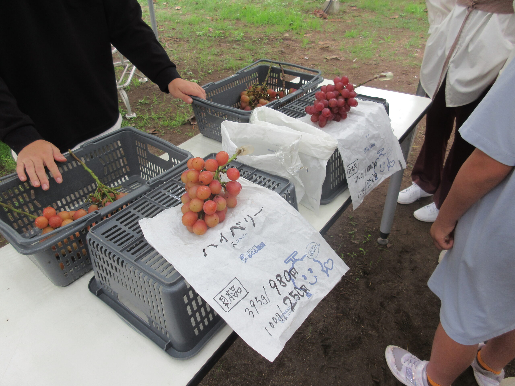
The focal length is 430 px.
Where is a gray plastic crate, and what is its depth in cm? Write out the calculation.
Location: (154, 274)
Edge pixels: (135, 329), (211, 155)
Apparent size = √((211 − 135)² + (329 − 155)²) = 190 px
Real size ≈ 33.5 cm
Distance from the camera = focal length × real size ÷ apparent size = 430 × 33.5 ÷ 190 = 75.8 cm
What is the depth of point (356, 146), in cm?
100.2
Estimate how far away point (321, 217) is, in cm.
96.5
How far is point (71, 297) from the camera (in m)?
0.81
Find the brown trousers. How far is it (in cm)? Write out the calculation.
Location: (438, 147)
Edge pixels: (436, 207), (444, 79)
Apparent size = √((444 − 436)² + (207 − 79)²) = 128 px
Real size ≈ 46.0 cm
Distance from the camera = focal length × real size ÷ apparent size = 430 × 46.0 ÷ 128 = 154.5 cm
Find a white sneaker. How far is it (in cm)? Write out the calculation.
Location: (411, 194)
Edge pixels: (397, 198), (430, 193)
Apparent size = √((430 − 397)² + (198 − 193)²) = 33 px
Real size ≈ 14.4 cm
Distance from the camera = focal length × real size ÷ apparent size = 430 × 14.4 ÷ 33 = 187.6 cm
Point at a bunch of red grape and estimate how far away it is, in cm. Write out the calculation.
Location: (208, 192)
Edge pixels: (195, 232), (222, 151)
Apparent size = √((222 − 195)² + (232 − 151)²) = 85 px
Real size ≈ 15.5 cm
Distance from the camera = focal length × real size ÷ apparent size = 430 × 15.5 ÷ 85 = 78.4 cm
